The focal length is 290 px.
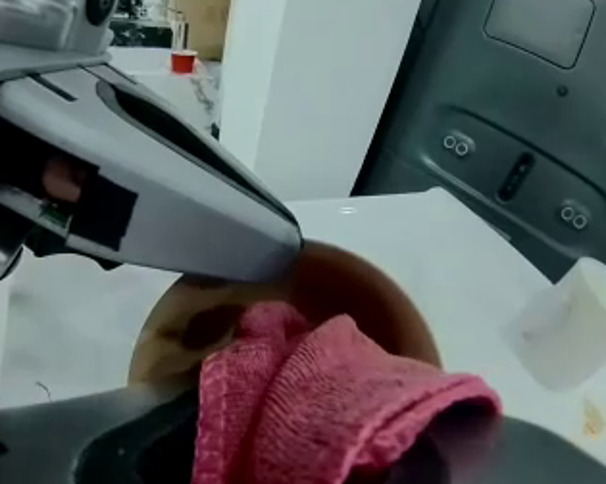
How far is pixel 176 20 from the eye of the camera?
23.18 inches

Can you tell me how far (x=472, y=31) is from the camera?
1.278 ft

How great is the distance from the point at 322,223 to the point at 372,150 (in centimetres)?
40.7

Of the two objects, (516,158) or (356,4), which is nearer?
(356,4)

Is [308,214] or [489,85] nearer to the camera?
[308,214]

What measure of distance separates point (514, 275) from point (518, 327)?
0.247 ft

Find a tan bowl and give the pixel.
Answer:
[358,289]

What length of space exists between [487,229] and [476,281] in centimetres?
9.4

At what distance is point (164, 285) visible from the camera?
7.72 inches

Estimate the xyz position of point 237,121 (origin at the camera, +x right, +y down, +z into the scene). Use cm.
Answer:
(-12.1, -22.7, 50.9)

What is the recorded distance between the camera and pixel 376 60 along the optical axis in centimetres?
43.1

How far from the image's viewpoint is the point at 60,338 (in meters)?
0.14

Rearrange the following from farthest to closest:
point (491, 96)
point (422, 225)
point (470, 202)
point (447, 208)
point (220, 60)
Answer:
point (220, 60), point (470, 202), point (491, 96), point (447, 208), point (422, 225)

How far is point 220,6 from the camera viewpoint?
1.06 meters

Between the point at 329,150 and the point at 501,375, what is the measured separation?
0.43 metres

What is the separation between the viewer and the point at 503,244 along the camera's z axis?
33.0 cm

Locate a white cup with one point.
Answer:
[578, 321]

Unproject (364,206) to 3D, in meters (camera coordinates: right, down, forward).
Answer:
(0.069, -0.039, 0.322)

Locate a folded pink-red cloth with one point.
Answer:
[306, 423]

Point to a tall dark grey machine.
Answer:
[556, 95]

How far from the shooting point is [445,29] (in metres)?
0.43
